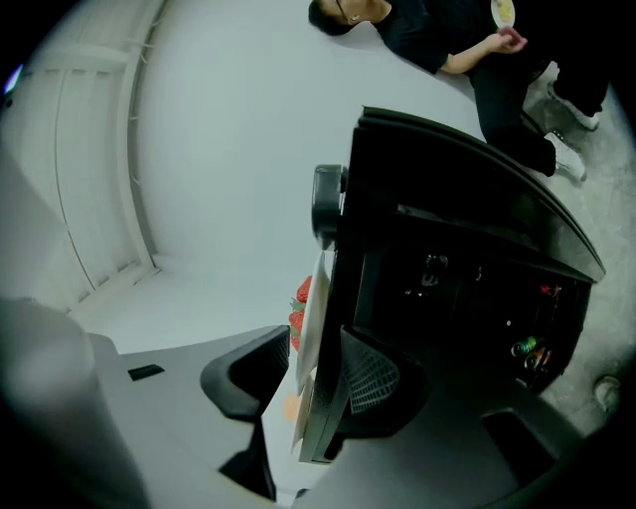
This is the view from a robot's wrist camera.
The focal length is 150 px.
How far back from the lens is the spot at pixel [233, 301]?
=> 0.875 meters
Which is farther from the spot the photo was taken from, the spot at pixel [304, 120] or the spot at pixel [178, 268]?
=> the spot at pixel [178, 268]
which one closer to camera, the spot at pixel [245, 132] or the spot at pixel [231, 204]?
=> the spot at pixel [245, 132]
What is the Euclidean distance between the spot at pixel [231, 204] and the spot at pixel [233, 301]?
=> 0.607 meters
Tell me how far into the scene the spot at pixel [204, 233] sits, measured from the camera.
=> 0.870 meters
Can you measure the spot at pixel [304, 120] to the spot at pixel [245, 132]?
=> 0.294 meters
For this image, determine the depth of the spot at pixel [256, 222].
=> 0.797 meters
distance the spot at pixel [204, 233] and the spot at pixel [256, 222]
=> 0.434 meters
